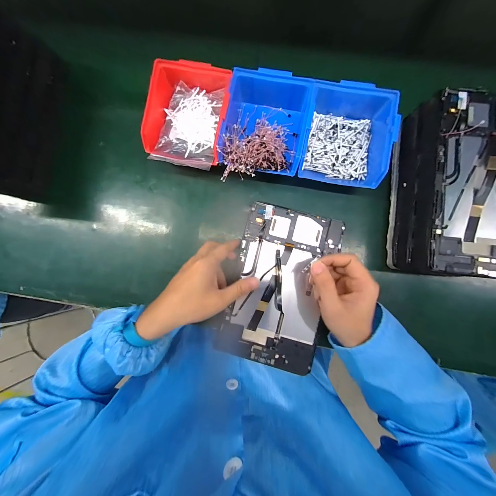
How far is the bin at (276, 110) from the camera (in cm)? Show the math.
Opposite edges: (279, 71), (259, 171)
Physical size ≈ 16.4 cm
Size in the image = √((279 - 259)² + (171 - 71)²) = 102 px
Focal length ≈ 210 px
Depth = focal length × physical size / size in the image = 210 × 16.4 / 102 = 33.8 cm
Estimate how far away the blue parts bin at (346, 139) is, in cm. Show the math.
Opposite edges: (360, 82), (342, 185)
Physical size ≈ 16.4 cm
Size in the image = √((360 - 342)² + (185 - 82)²) = 105 px
Depth = focal length × physical size / size in the image = 210 × 16.4 / 105 = 32.8 cm
